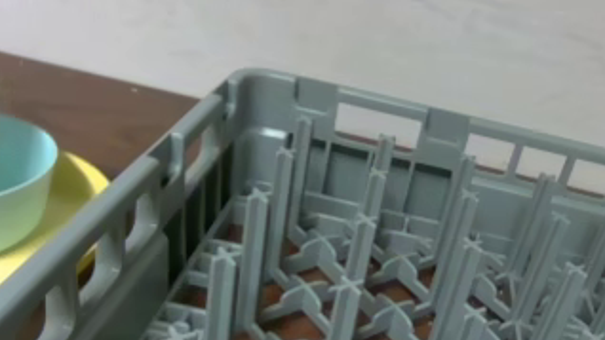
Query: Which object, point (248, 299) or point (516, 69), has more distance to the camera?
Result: point (516, 69)
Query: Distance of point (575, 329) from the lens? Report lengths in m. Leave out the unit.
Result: 0.347
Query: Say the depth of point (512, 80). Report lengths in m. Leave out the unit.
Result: 0.566
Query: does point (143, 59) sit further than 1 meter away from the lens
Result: no
